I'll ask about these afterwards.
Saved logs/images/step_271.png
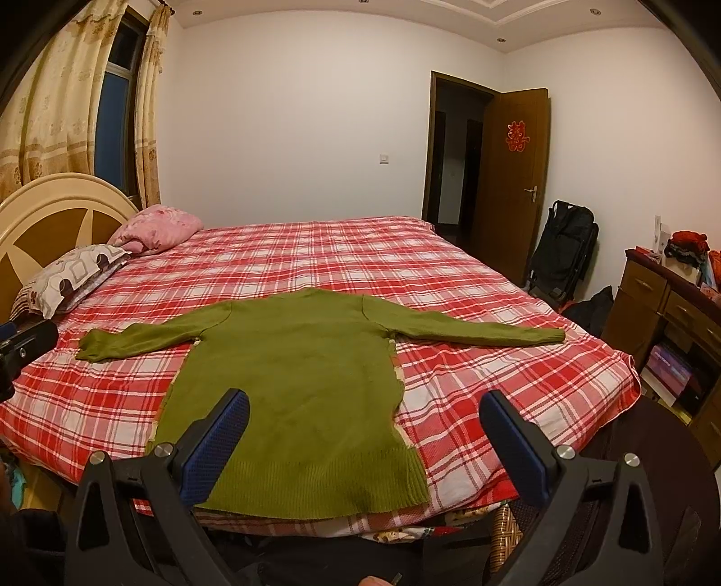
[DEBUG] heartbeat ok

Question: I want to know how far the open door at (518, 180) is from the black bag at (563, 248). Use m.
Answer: 0.87 meters

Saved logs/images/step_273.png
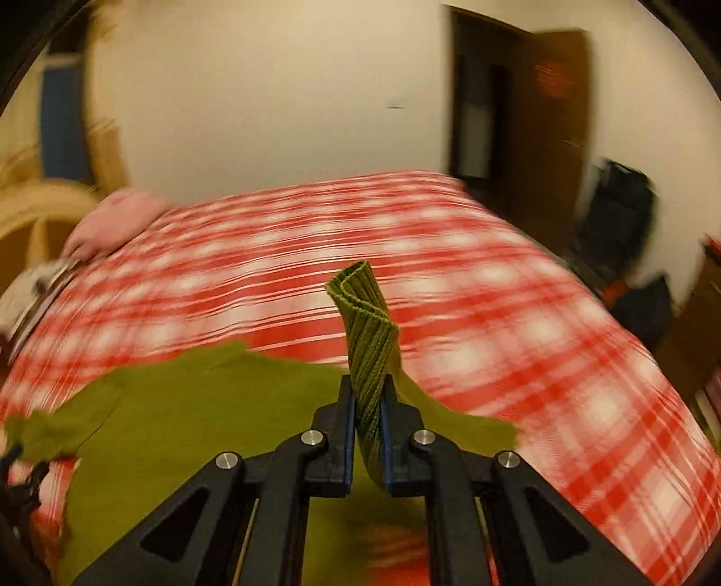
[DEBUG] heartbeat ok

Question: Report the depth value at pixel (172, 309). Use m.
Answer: 0.46 meters

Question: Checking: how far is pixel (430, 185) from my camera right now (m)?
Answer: 1.03 meters

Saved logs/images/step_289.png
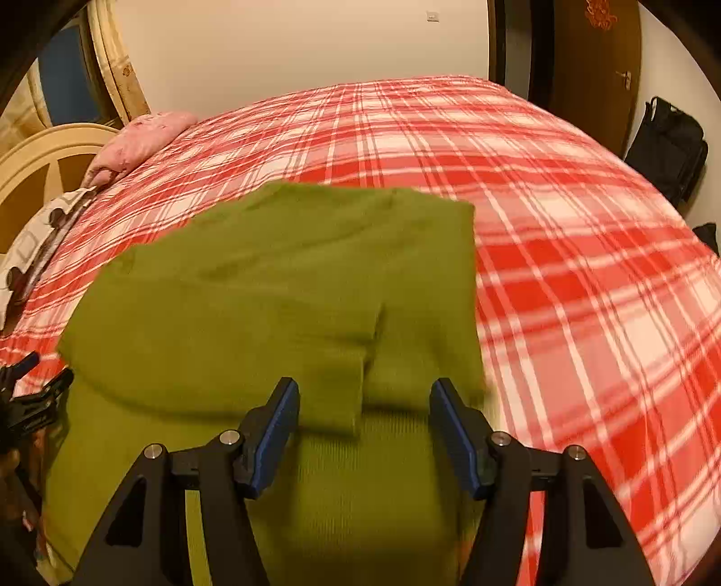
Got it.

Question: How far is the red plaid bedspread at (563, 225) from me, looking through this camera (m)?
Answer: 0.20 meters

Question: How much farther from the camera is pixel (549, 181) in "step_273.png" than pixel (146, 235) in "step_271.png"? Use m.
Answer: 0.71 meters

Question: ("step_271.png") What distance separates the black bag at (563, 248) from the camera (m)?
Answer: 1.72 meters

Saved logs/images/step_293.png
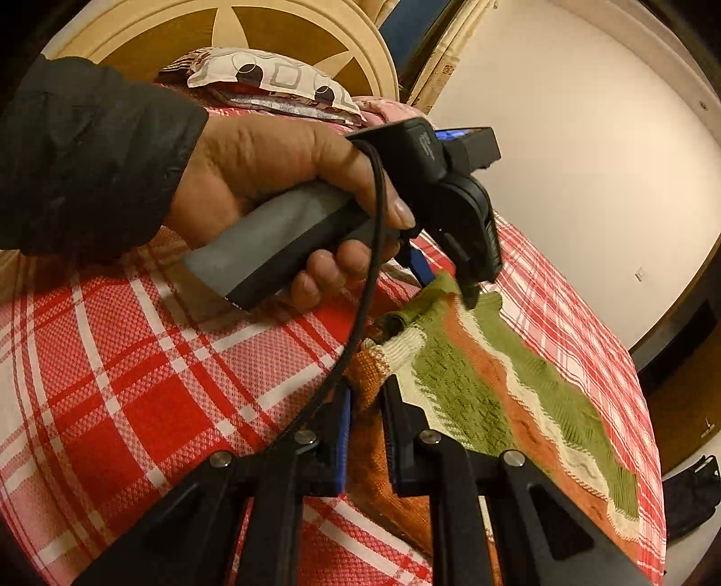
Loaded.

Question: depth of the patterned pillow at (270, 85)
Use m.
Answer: 0.48 meters

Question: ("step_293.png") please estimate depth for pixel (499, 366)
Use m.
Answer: 0.20 meters

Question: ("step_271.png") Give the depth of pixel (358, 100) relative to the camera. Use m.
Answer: 1.92 meters

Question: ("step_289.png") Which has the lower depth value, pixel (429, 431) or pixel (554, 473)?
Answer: Pixel (554, 473)

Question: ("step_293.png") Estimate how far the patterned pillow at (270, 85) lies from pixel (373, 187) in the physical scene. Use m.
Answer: 0.65 meters

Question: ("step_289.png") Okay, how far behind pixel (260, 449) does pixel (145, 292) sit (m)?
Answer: 0.13 meters

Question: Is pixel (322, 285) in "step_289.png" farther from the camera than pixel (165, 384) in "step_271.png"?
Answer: No

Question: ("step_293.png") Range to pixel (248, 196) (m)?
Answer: 0.11 meters

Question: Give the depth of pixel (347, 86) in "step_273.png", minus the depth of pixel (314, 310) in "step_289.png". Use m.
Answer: 1.31 meters

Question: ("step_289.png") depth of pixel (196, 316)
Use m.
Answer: 0.17 meters

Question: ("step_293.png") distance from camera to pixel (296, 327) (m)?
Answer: 0.16 meters

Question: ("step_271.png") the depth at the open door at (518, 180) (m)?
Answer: 2.14 meters

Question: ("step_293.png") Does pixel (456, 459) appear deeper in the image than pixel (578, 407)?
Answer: No

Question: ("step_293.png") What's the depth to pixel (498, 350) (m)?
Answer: 0.23 meters

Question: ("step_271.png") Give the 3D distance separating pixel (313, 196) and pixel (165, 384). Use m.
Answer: 2.17 meters

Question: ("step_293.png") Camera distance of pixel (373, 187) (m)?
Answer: 0.11 meters

